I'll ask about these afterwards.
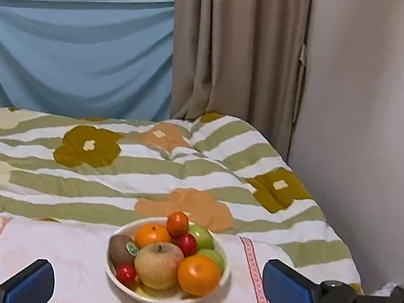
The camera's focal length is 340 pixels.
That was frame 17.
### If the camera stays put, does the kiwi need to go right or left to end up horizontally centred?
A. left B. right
B. right

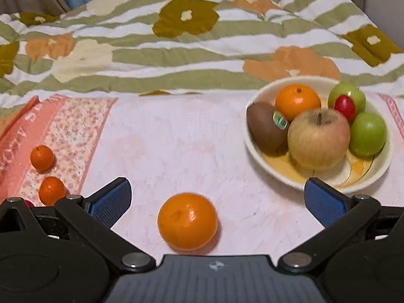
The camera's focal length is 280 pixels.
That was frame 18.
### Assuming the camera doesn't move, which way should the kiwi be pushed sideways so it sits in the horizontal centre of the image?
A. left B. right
A. left

